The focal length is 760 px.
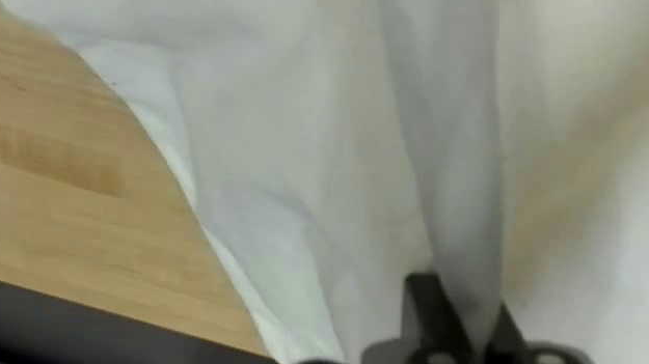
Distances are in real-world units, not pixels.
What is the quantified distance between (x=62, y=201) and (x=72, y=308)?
5.713 ft

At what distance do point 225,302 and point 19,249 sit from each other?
116 mm

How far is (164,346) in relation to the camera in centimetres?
204.5

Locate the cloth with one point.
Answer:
(296,83)

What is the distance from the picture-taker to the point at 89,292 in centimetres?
42.5

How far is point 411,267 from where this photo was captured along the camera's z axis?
0.565 ft

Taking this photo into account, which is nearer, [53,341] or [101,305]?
[101,305]

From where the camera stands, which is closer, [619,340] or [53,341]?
[619,340]

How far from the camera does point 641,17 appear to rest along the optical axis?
21.9cm

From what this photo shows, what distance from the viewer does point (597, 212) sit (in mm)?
184

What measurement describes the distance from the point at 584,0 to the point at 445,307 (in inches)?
4.47

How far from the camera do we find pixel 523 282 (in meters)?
0.180

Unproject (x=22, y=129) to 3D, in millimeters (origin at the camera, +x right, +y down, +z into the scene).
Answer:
(-139, -24, 354)

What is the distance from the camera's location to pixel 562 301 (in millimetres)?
181

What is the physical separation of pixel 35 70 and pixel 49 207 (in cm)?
8.5

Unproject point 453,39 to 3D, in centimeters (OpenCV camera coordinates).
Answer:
(2.6, -2.9, 15.9)

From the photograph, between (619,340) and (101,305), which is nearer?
(619,340)

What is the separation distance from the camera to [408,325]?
0.151 metres
